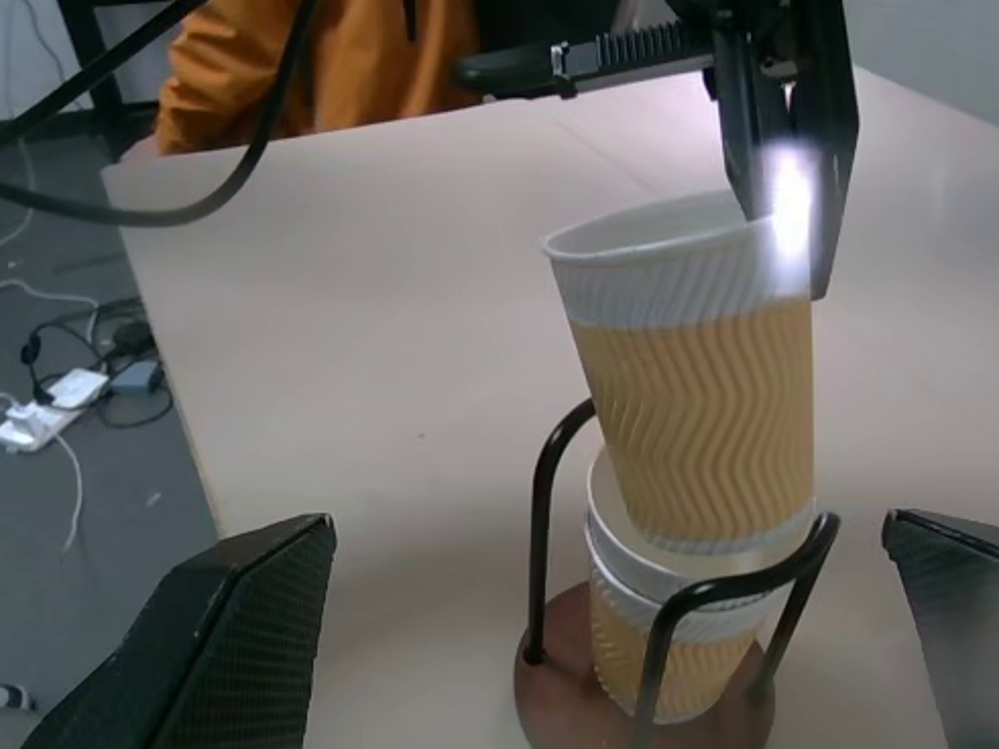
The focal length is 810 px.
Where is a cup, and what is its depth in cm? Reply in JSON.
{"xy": [682, 292], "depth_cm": 18.5}
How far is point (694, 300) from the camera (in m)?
0.186
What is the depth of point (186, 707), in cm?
6.3
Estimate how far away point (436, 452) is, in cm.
42.4
